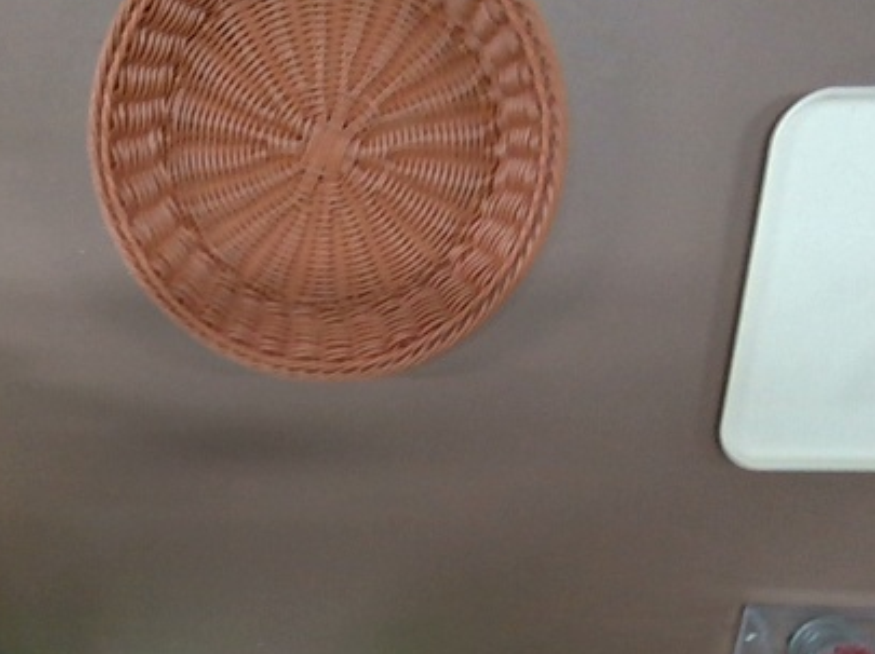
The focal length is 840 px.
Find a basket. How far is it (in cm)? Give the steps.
Pixel: (327, 126)
Edge pixels: (87, 139), (567, 139)
Apparent span = 567 - 87 = 480 px
Real span ≈ 29.3 cm
Distance = focal length * real span / apparent span = 840 * 29.3 / 480 = 51.3 cm
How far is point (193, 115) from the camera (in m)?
0.55
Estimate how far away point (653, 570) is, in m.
0.68
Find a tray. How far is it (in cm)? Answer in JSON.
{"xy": [845, 311], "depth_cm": 58.6}
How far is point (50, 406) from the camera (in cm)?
64.9
